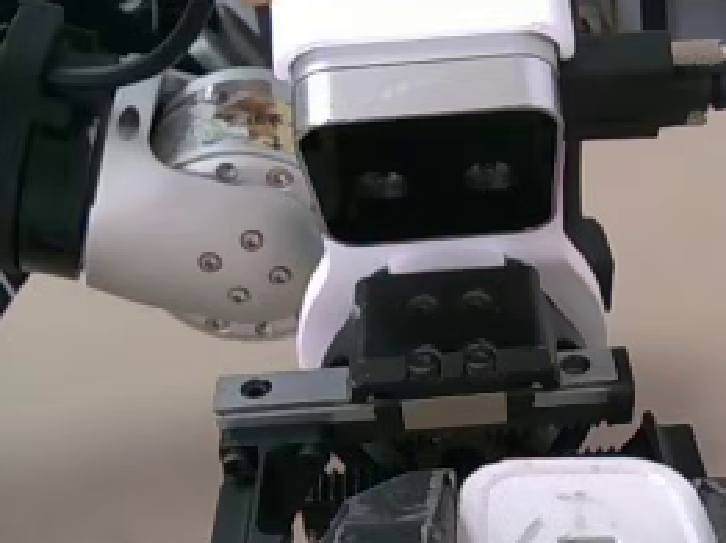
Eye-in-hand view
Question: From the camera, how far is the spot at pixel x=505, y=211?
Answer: ~7.6 inches

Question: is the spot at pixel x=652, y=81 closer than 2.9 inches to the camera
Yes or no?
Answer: no

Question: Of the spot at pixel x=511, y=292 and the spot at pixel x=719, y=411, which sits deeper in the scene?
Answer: the spot at pixel x=719, y=411

